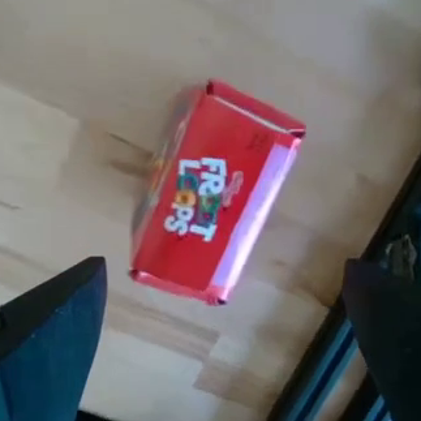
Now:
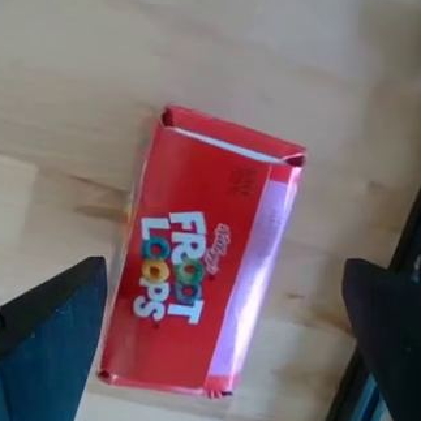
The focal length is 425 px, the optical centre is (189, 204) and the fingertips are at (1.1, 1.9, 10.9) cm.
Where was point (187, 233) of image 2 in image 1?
[212, 174]
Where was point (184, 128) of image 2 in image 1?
[221, 97]
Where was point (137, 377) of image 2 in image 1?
[160, 275]
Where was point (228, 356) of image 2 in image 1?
[227, 272]
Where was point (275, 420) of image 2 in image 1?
[250, 370]
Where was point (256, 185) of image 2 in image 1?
[266, 146]
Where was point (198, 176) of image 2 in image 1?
[226, 133]
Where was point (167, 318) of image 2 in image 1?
[188, 234]
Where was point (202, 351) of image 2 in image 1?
[209, 263]
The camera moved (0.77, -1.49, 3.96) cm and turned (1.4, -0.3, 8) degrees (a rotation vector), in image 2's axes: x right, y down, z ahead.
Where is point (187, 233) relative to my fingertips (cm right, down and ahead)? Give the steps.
Match in image 1: (212, 174)
Lens distortion: small
With the camera's turn undone = (212, 174) rotated by (-1.4, 0.3, -8) degrees = (211, 181)
Shift in y = 181 - 233 = -52 px
Pixels from centre = 181 - 204 = -23 px
Depth = (focal length * move down - pixels from centre * move ahead) / shift = (425 * (-1.49) - (-23) * 3.96) / (-52) = (-633.25 - (-91.08)) / (-52) = -542.17 / (-52) = 10.4 cm
Right of the camera = (x - centre x) * depth / focal length = (187 - 189) * 10.4 / 425 = 0.0 cm
Down from the camera = (y - centre y) * depth / focal length = (233 - 204) * 10.4 / 425 = 0.7 cm
From the fingertips = (right, down, depth) - fingertips = (0.0, 0.7, 10.4) - (1.1, 1.9, 10.9) = (-1.1, -1.2, -0.5) cm
Between the fingers? maybe
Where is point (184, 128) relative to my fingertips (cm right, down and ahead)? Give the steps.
Match in image 1: (221, 97)
Lens distortion: small
With the camera's turn undone = (221, 97) rotated by (-1.4, 0.3, -8) degrees = (209, 104)
Shift in x = 209 - 184 = 25 px
Pixels from centre = 209 - 189 = 20 px
Depth = (focal length * move right - pixels from centre * move ahead) / shift = (425 * 0.77 - 20 * 3.96) / 25 = (327.25 - 79.2) / 25 = 248.05 / 25 = 9.9 cm
Right of the camera = (x - centre x) * depth / focal length = (184 - 189) * 9.9 / 425 = -0.1 cm
Down from the camera = (y - centre y) * depth / focal length = (128 - 204) * 9.9 / 425 = -1.8 cm
From the fingertips = (right, down, depth) - fingertips = (-0.1, -1.8, 9.9) - (1.1, 1.9, 10.9) = (-1.2, -3.7, -1.0) cm
Between the fingers? no
